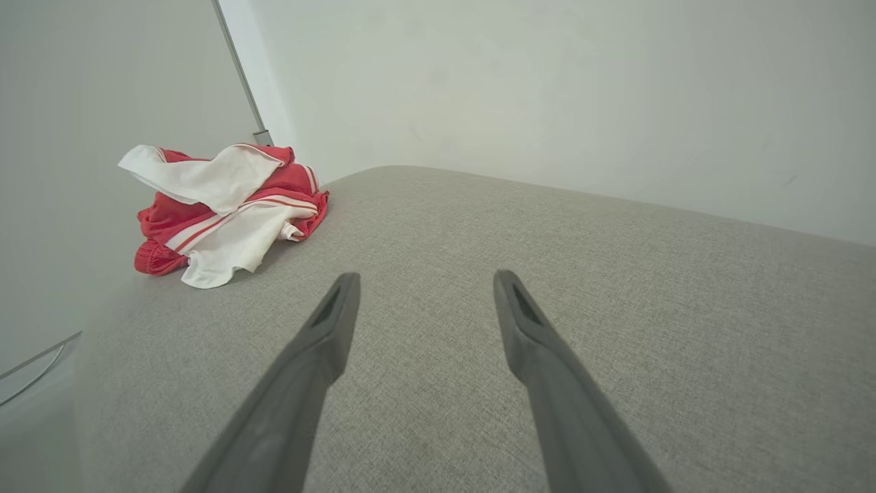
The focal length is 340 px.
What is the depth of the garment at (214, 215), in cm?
33.8
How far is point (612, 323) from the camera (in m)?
0.187
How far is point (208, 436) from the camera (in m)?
0.174
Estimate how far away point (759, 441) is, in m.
0.126
